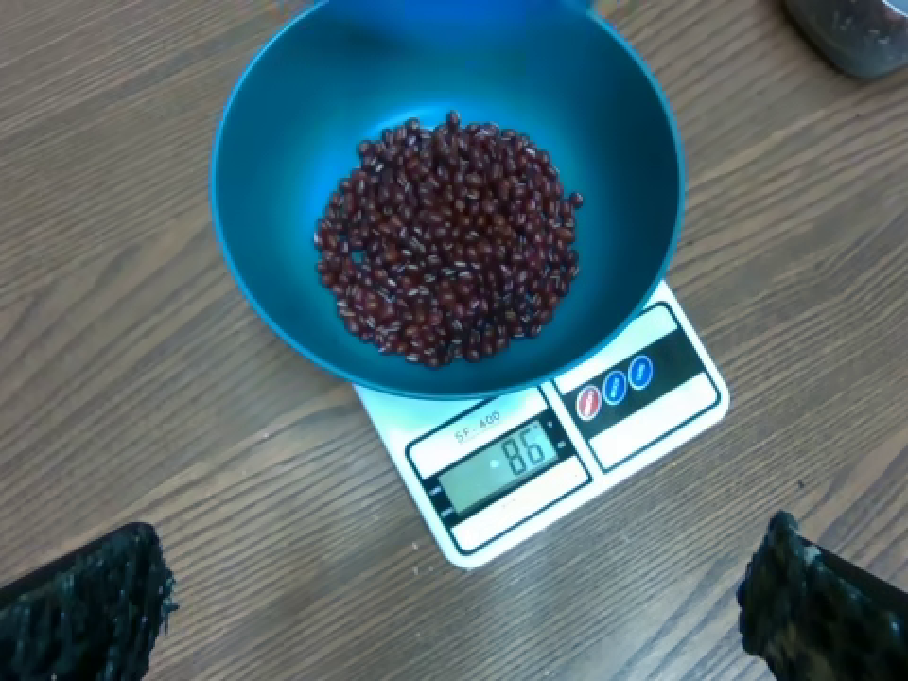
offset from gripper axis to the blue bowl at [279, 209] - left by 7.8 cm, up by 1.0 cm
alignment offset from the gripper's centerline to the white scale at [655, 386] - right by 8.9 cm, down by 7.3 cm
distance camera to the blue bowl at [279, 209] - 25.5 cm
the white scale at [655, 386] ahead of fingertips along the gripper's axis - 17.8 cm
